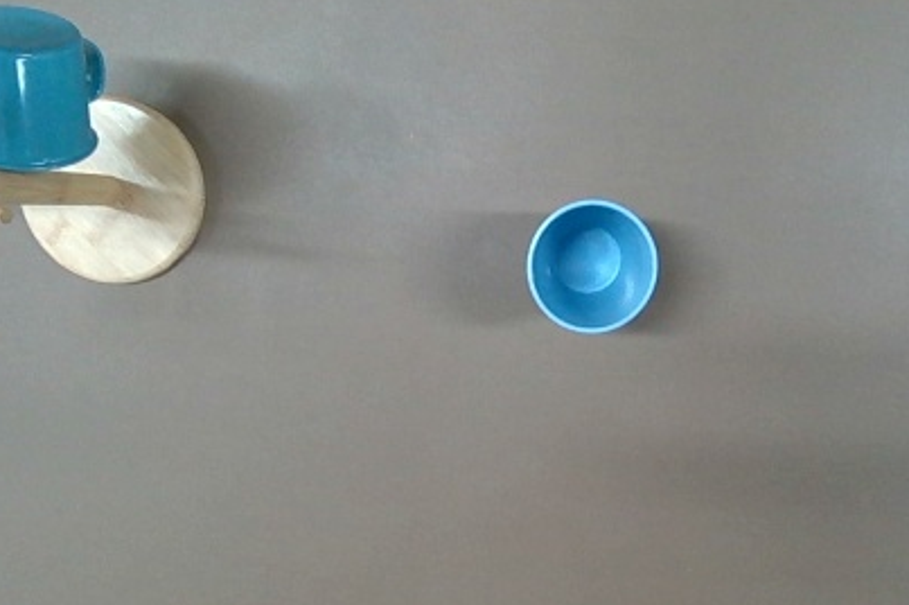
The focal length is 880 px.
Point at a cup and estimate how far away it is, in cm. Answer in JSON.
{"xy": [25, 71], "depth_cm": 46.1}
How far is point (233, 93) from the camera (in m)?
0.611
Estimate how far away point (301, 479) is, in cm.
65.3
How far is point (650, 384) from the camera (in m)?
0.637
